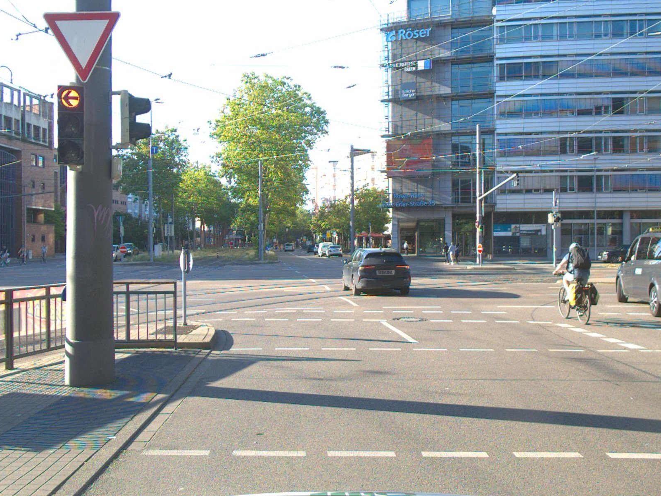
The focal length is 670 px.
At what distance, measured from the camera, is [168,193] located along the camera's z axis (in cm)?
7989

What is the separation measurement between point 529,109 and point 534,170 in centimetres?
528

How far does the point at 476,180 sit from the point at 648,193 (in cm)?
1530

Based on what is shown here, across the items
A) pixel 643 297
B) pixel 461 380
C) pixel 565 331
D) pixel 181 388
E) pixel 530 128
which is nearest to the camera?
pixel 181 388

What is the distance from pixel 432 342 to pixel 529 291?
11.5 metres

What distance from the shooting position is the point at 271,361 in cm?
890

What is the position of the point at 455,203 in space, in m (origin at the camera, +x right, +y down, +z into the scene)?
(11.58, -3.92, 61.73)

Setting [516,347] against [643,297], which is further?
[643,297]

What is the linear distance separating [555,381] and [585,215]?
56971mm

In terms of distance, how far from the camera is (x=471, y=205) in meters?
62.6

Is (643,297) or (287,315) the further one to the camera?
(643,297)

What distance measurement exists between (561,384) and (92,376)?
5.24 meters

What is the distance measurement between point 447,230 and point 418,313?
159 ft

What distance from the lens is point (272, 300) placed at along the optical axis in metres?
19.2

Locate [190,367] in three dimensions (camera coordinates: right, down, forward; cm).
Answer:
(-179, 145, 855)

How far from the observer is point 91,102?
726 cm

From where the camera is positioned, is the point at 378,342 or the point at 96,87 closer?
the point at 96,87

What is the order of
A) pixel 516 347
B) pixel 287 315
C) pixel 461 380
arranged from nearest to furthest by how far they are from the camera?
1. pixel 461 380
2. pixel 516 347
3. pixel 287 315

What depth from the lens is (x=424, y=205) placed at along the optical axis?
62.7 metres

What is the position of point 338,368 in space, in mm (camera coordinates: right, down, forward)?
(102, 1449, 8446)

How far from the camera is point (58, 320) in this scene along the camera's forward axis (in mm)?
9285

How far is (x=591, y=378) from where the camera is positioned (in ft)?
26.2

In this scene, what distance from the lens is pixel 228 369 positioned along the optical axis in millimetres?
8474
